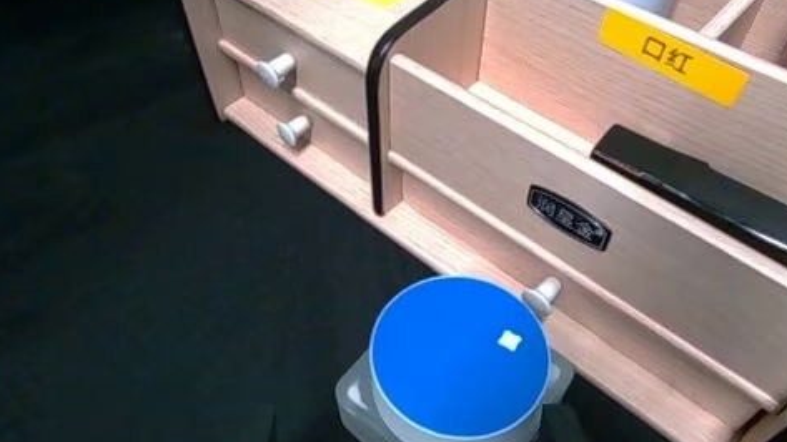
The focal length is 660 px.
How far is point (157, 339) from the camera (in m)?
0.26
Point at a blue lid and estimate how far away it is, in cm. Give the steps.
Location: (458, 353)
Edge pixels: (370, 358), (549, 358)
Apparent span = 549 − 370 = 179 px
Physical span ≈ 5.3 cm
Distance = focal length × physical span ÷ apparent span = 660 × 5.3 ÷ 179 = 19.5 cm
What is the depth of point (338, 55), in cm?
24.3
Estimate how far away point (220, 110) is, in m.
0.33
